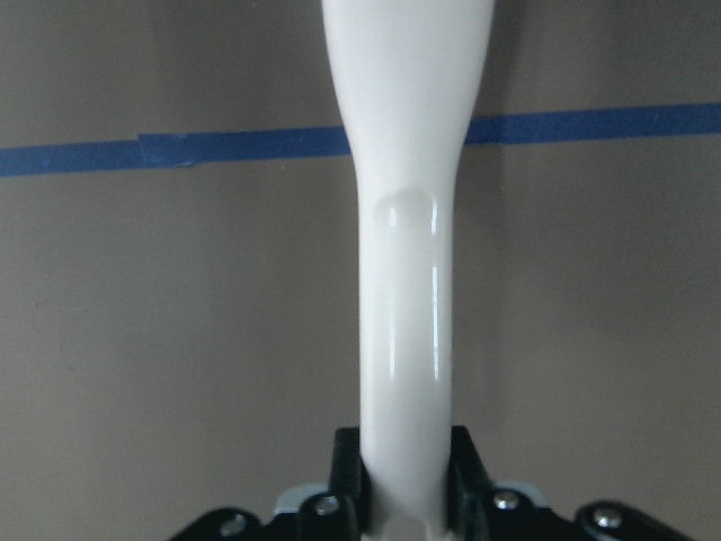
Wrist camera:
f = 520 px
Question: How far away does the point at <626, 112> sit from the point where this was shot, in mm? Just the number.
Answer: 170

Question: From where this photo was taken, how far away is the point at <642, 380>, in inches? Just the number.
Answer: 8.3

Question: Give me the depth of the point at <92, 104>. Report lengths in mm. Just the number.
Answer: 172

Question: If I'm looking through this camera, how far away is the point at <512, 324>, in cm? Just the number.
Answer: 20.2

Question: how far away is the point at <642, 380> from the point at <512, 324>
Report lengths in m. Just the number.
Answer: 0.062

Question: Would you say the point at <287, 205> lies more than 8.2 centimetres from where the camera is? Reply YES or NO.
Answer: YES

